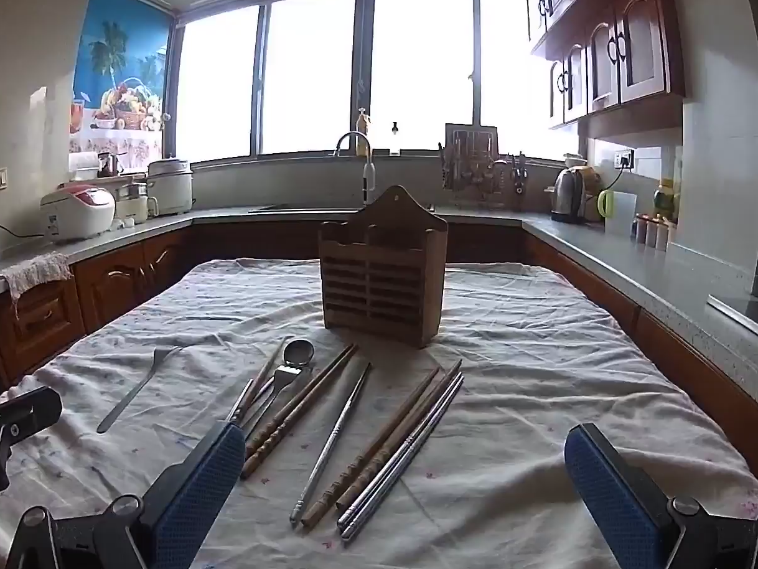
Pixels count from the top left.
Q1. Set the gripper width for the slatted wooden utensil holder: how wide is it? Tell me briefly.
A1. The estimated width of the slatted wooden utensil holder is 157 millimeters.

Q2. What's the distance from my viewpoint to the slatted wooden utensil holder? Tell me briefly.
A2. From the lens, the slatted wooden utensil holder is about 442 millimeters away.

